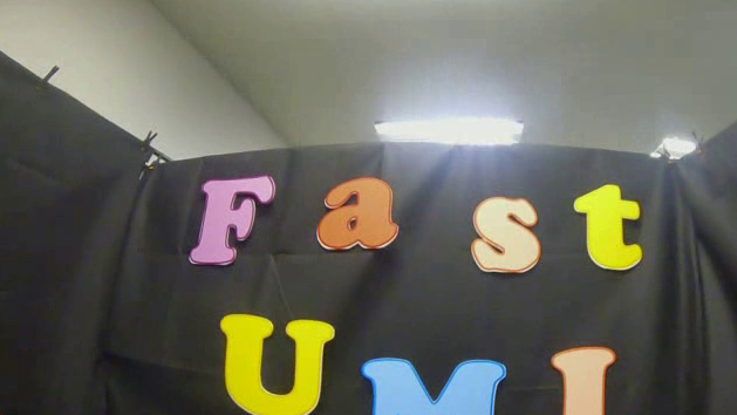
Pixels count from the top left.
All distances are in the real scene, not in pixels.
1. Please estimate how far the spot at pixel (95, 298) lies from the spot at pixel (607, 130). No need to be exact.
approx. 342 cm
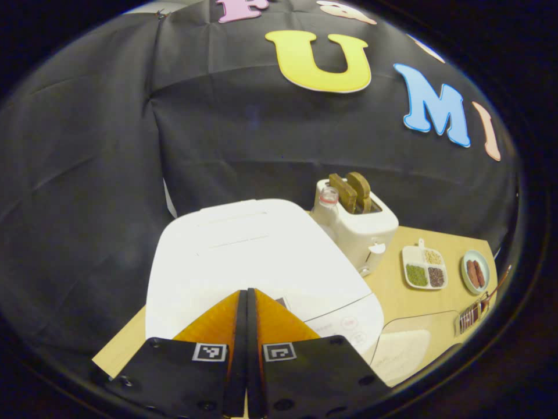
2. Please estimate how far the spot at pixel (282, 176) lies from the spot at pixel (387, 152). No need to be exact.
approx. 40 cm
